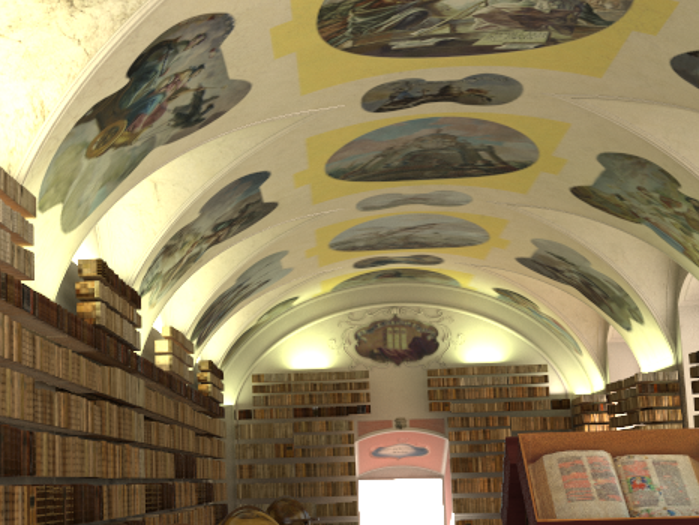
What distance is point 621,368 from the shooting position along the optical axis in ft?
123

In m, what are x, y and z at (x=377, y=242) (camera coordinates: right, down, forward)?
(0.66, -0.50, 33.08)

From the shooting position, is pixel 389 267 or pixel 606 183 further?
pixel 389 267

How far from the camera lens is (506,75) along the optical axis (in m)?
19.8

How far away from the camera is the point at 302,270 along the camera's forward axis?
3429cm

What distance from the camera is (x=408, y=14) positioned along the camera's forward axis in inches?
667

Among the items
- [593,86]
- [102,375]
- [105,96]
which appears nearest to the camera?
[105,96]

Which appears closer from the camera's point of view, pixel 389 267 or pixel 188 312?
pixel 188 312

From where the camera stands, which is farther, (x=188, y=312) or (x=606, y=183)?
(x=188, y=312)

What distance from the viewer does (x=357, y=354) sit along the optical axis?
130 ft

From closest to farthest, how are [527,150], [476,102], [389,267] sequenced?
[476,102]
[527,150]
[389,267]

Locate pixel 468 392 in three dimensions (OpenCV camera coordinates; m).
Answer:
(3.35, 3.70, 38.65)

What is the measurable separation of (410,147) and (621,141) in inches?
150

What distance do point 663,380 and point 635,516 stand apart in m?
22.0

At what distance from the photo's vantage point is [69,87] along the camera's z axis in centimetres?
1402

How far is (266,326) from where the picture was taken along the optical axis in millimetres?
39688

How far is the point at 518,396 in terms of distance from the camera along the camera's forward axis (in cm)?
3865

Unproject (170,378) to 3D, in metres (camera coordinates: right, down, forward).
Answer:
(-3.43, 2.23, 25.31)

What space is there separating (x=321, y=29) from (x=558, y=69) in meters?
4.15

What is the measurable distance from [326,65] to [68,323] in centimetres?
520

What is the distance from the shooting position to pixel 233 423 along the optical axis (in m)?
39.2

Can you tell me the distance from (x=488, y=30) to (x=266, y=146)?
4.70 m

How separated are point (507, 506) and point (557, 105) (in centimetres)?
1222
